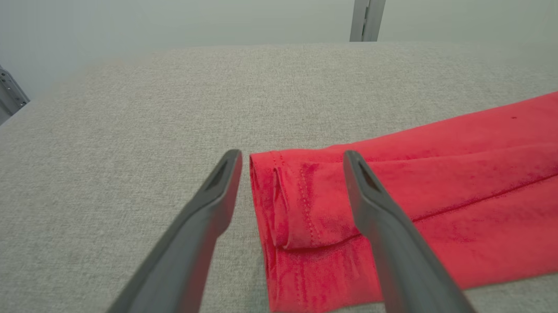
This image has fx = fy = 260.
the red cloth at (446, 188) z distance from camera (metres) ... 0.164
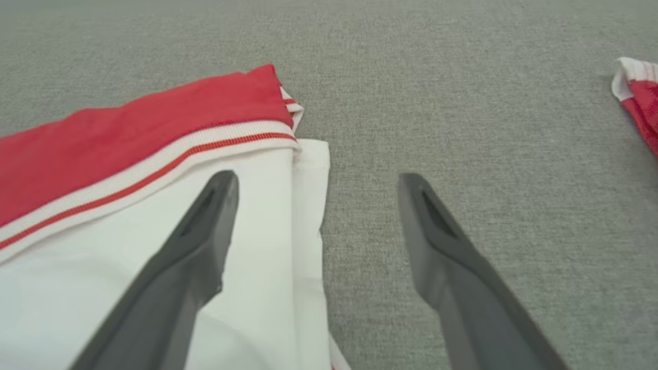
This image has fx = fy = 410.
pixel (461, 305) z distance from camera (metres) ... 0.077
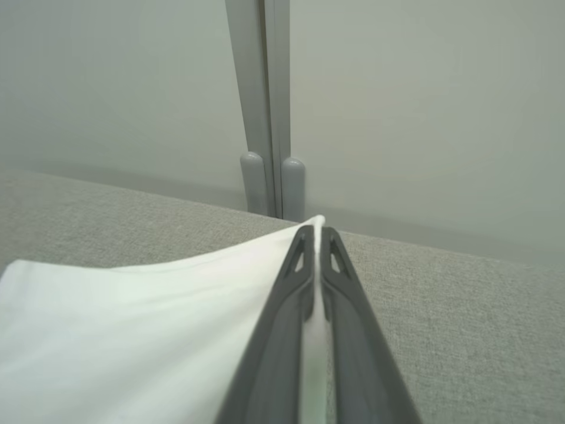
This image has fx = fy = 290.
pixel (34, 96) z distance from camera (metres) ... 0.522
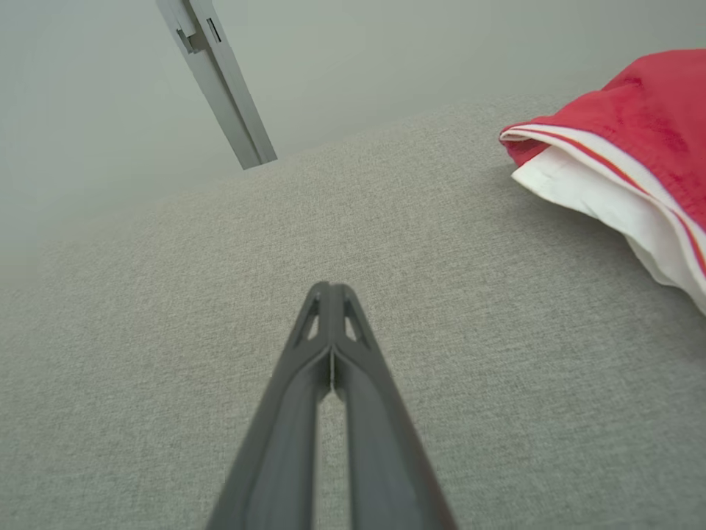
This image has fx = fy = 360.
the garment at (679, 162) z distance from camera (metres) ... 0.172
